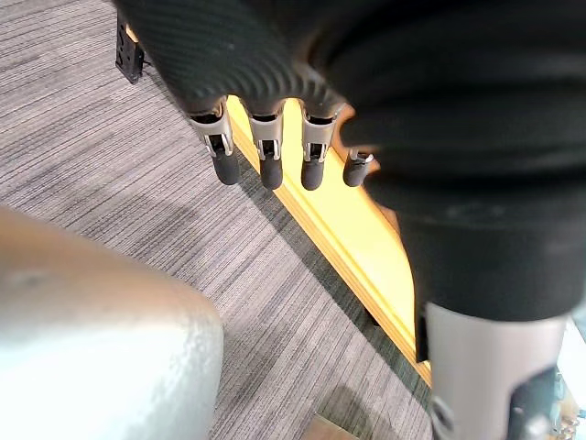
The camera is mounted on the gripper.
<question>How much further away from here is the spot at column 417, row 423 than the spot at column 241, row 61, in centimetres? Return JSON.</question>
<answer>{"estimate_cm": 68.6}</answer>
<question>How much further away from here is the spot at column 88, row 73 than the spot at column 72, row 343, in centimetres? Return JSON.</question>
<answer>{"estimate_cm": 39.8}</answer>
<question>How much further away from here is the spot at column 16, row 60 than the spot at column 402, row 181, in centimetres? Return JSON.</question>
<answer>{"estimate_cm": 37.0}</answer>
